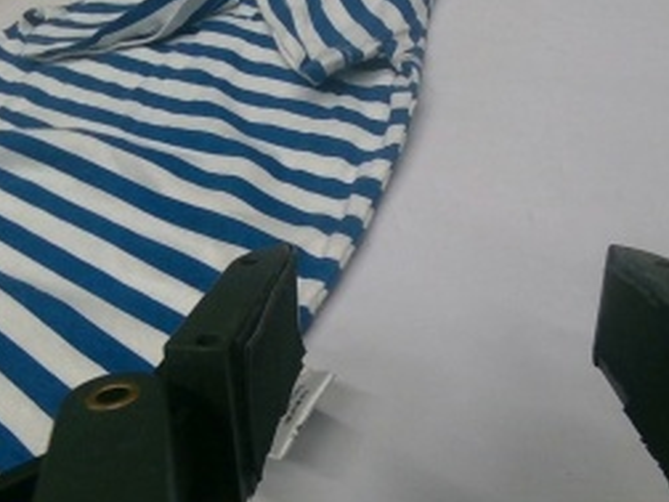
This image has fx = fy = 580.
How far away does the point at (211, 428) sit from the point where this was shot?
7.4 cm

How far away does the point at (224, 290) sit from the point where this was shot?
8.8 cm

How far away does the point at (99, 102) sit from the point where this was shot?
28.7 cm

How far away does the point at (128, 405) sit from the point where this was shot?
7.0 cm

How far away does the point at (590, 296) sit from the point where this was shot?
15.7 cm

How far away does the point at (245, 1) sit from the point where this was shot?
32.1 cm

